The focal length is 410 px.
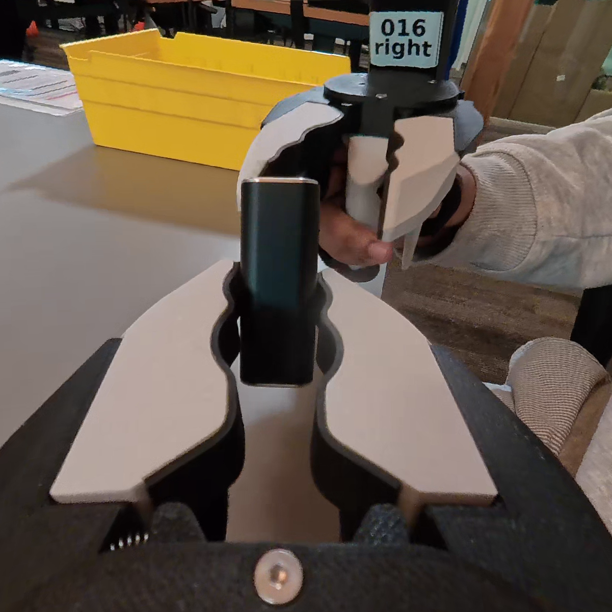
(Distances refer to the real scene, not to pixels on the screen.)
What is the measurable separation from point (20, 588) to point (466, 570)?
5.6cm

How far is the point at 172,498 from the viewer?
0.07 m

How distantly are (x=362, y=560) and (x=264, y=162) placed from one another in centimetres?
14.4

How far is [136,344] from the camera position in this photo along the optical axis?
9.1 centimetres

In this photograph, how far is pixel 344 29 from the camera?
1549 millimetres

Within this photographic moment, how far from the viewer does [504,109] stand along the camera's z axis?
13.077 feet

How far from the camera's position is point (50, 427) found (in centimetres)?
7.2

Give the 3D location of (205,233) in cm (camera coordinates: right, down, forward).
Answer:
(-8.9, -6.4, 35.0)

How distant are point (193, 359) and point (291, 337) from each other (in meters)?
0.04

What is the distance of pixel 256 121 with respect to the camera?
16.37 inches

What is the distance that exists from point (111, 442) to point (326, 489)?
40 mm

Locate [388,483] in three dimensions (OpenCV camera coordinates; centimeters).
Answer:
(1.3, 2.8, 6.6)

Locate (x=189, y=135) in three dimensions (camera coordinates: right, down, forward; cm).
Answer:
(-13.0, -18.8, 43.9)

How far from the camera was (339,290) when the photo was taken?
11.2 centimetres

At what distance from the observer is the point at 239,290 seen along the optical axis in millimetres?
117

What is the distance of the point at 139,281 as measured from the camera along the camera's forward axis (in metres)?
0.29

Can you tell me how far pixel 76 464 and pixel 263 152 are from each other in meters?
0.14
